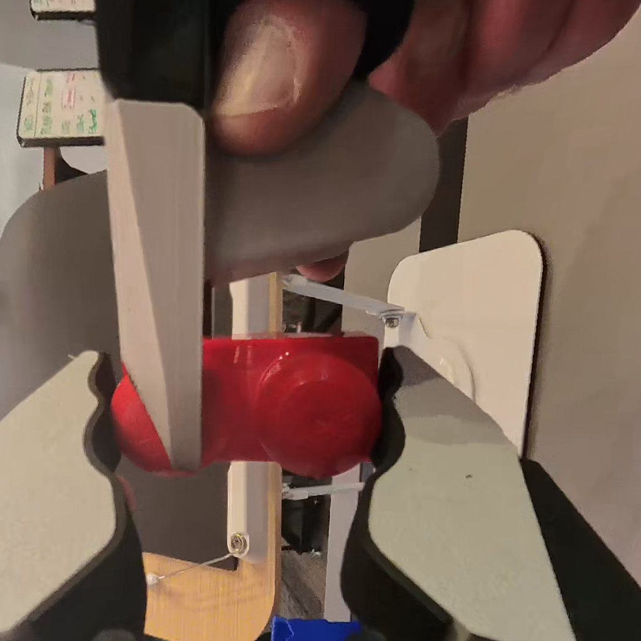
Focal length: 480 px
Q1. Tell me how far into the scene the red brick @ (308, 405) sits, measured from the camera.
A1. 9.7 cm

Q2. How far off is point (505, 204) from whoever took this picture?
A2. 35.6 cm

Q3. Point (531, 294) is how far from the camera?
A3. 32.1 cm

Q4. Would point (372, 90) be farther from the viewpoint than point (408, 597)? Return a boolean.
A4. true

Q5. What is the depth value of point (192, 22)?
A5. 7.3 cm

